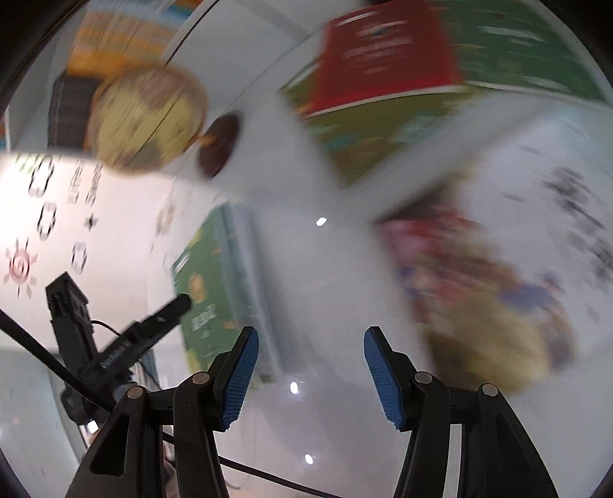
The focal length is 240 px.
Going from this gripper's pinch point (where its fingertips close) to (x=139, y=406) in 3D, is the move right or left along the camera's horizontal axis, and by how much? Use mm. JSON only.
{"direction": "left", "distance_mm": 58}

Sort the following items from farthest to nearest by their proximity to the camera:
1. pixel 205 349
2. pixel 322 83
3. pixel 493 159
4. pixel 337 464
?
pixel 205 349 → pixel 322 83 → pixel 337 464 → pixel 493 159

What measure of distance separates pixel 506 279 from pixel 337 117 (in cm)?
21.0

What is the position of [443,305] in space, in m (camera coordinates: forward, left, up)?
(0.141, -0.091, -0.024)

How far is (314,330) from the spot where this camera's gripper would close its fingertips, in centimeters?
8.8

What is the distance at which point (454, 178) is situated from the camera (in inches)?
5.36

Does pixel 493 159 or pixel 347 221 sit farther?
pixel 347 221

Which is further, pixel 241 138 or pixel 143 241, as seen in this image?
pixel 143 241

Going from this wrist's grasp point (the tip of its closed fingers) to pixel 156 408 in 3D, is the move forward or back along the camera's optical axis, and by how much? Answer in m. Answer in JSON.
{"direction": "back", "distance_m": 0.069}

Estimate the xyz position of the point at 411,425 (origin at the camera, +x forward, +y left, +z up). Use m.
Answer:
(0.061, -0.034, -0.052)

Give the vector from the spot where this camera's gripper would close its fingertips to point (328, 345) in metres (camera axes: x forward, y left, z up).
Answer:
(0.074, -0.016, -0.031)

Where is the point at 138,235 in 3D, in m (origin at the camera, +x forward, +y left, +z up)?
(1.318, 1.188, 0.243)

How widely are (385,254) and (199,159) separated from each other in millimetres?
404

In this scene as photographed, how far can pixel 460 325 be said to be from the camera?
13.0 centimetres

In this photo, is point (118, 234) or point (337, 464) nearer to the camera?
point (337, 464)

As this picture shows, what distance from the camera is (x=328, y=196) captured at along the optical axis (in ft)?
0.705

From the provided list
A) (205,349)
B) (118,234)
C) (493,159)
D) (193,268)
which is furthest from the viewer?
(118,234)

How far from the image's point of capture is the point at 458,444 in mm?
116

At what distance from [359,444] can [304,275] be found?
0.565 ft

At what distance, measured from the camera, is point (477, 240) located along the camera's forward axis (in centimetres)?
12.4

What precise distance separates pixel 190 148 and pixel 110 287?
1.253m

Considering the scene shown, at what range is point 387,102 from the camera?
16.7 cm

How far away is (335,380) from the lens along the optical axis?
194 millimetres

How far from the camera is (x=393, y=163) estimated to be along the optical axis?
171 millimetres

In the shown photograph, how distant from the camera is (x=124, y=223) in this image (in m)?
1.248

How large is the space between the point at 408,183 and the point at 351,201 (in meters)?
0.053

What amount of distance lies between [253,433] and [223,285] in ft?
0.680
